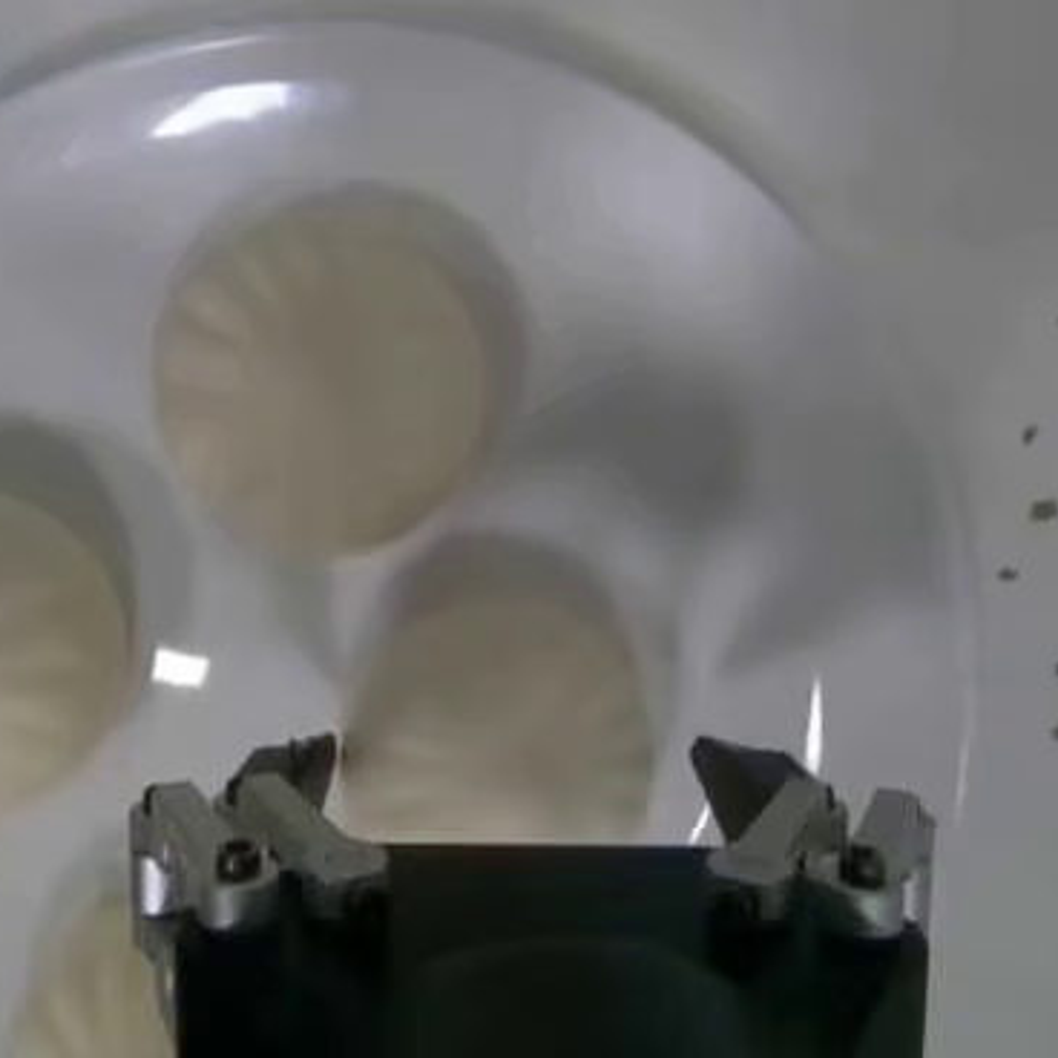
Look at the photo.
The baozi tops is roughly 8.4 cm across.
